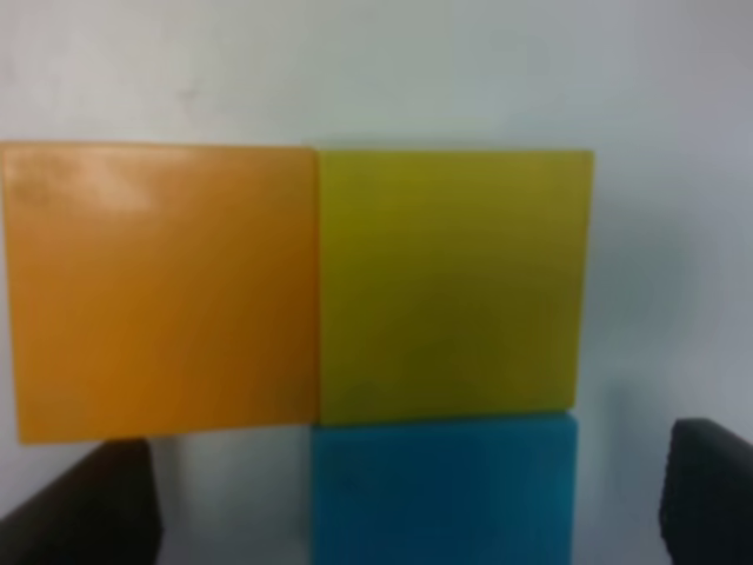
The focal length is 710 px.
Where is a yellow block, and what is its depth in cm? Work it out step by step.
Location: (453, 252)
Edge pixels: (456, 152), (456, 416)
Size in pixels = 416 - 152 = 264 px
Real size ≈ 3.9 cm
Depth = focal length × real size / size in pixels = 710 × 3.9 / 264 = 10.5 cm
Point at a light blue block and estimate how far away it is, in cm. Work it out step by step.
Location: (474, 491)
Edge pixels: (313, 490), (573, 490)
Size in pixels = 573 - 313 = 260 px
Real size ≈ 4.0 cm
Depth = focal length × real size / size in pixels = 710 × 4.0 / 260 = 10.9 cm
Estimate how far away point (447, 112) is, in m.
0.138
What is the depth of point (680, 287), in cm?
15.3
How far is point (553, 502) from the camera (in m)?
0.111
